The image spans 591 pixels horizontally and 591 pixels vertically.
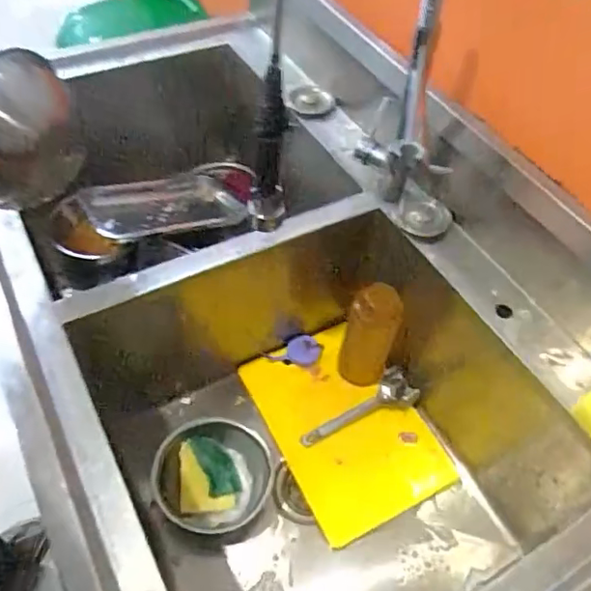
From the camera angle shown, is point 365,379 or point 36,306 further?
point 365,379

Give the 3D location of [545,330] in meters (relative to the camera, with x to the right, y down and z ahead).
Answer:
(0.343, 0.048, 0.783)

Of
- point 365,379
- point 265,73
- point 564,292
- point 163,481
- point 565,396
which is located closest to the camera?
point 565,396

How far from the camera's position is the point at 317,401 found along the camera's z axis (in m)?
1.013

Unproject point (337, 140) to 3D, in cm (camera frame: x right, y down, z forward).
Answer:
(7.6, -28.1, 103.5)

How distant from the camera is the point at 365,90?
99.3cm

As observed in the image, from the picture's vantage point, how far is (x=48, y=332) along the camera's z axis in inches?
28.39

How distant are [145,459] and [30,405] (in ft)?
1.059

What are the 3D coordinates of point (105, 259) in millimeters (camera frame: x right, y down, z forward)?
(-379, -72, 1138)

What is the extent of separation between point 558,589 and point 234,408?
578 mm

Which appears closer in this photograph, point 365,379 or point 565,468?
point 565,468

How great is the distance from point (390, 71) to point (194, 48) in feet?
1.521

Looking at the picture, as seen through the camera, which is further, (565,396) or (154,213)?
(154,213)

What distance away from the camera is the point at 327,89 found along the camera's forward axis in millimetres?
1062

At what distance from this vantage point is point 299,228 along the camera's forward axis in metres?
0.842

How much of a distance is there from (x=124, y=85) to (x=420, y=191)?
716 mm

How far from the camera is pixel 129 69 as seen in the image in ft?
3.944

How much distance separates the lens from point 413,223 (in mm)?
885

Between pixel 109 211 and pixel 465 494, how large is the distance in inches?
33.45

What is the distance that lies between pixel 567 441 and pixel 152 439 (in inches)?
25.08

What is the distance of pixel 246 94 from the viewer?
3.942ft

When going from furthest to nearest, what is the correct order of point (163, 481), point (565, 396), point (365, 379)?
point (365, 379), point (163, 481), point (565, 396)

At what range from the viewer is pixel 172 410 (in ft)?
3.256
